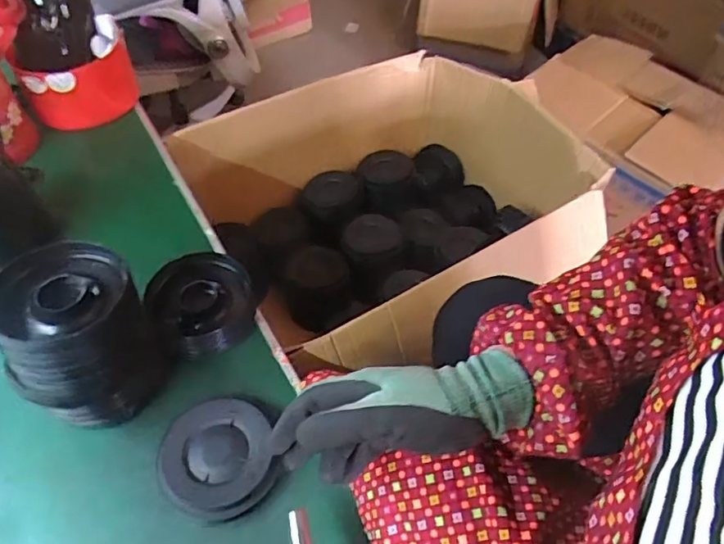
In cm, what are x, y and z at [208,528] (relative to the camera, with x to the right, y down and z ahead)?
(-14.4, 24.0, 52.1)

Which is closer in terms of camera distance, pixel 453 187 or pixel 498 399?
pixel 498 399

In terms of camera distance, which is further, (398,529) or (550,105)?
(550,105)

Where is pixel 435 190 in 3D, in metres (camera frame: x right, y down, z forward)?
(0.158, -0.176, 1.200)

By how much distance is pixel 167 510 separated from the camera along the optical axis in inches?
21.13

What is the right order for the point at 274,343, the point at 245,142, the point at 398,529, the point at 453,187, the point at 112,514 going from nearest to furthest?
the point at 398,529, the point at 112,514, the point at 274,343, the point at 245,142, the point at 453,187

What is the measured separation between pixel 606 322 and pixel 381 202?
81.3 centimetres

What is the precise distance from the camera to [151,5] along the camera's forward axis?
1279 mm

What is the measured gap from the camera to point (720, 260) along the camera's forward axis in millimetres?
370

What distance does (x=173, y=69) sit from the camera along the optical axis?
152.5 centimetres

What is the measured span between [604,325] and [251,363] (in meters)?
0.39

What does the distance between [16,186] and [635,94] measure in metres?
1.56

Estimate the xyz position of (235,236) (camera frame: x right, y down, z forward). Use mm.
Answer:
(-235, -66, 1029)

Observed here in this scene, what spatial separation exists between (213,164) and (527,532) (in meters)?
0.86

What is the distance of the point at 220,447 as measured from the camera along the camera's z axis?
55.3 centimetres

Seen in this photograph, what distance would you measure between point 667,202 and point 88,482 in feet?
1.96

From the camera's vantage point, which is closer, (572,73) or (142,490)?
(142,490)

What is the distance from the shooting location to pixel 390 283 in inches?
43.17

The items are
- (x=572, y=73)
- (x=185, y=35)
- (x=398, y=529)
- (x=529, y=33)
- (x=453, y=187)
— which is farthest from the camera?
(x=529, y=33)

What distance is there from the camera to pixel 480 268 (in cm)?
79.5

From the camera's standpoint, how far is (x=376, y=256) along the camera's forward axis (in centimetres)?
110.2

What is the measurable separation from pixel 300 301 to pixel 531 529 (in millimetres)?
698

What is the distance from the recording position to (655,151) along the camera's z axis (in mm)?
1487
